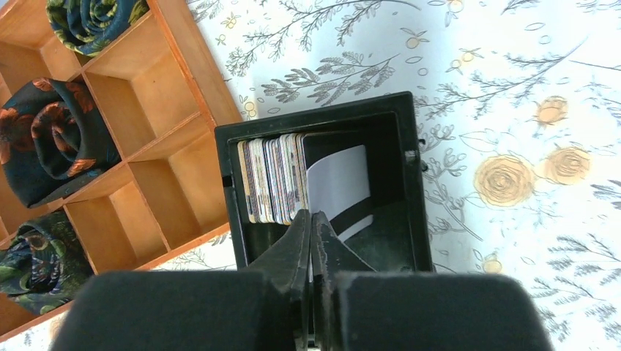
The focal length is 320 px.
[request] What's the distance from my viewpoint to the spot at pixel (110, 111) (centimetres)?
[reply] 26.0 centimetres
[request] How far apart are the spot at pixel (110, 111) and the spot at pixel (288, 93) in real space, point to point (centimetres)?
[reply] 14.8 centimetres
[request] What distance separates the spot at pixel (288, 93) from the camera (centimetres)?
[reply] 26.1 centimetres
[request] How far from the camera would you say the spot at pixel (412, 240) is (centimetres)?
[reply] 17.3 centimetres
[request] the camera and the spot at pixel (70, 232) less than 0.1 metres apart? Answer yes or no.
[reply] no
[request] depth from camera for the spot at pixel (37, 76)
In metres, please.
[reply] 0.306 metres
